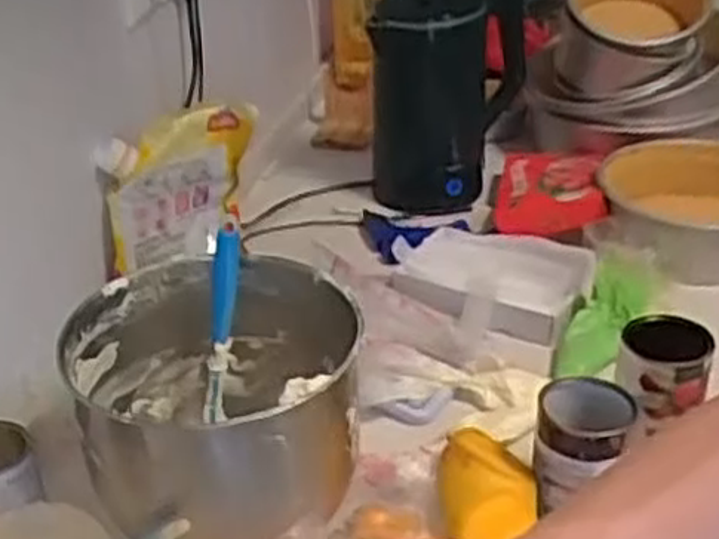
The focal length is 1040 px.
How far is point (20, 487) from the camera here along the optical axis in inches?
31.32

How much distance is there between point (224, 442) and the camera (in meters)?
0.686

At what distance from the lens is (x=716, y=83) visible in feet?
4.626

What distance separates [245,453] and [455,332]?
429mm

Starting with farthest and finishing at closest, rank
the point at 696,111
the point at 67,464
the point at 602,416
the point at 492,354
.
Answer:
the point at 696,111, the point at 492,354, the point at 67,464, the point at 602,416

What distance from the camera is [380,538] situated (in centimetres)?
84.7

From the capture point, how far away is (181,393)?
2.986 feet

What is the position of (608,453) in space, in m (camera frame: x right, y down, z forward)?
(0.191, 0.144, 0.834)

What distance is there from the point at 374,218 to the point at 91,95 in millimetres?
397

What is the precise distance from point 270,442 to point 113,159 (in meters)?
0.446

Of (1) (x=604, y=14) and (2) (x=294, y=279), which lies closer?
(2) (x=294, y=279)

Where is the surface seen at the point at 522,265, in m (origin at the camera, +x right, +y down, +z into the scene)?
(0.180, -0.003, 1.207)

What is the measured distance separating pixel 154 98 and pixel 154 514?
625 mm

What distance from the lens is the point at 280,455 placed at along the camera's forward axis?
0.714m

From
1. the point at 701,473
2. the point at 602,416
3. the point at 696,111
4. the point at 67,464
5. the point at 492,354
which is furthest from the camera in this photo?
the point at 696,111

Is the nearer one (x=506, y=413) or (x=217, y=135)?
(x=506, y=413)

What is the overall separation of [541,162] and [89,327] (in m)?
0.795

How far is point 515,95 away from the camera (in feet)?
4.907

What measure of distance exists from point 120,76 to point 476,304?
46.4cm

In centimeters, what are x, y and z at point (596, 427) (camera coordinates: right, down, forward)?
(18.2, 12.4, 83.8)

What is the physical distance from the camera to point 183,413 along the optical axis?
919 mm

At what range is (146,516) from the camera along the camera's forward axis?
2.400 feet
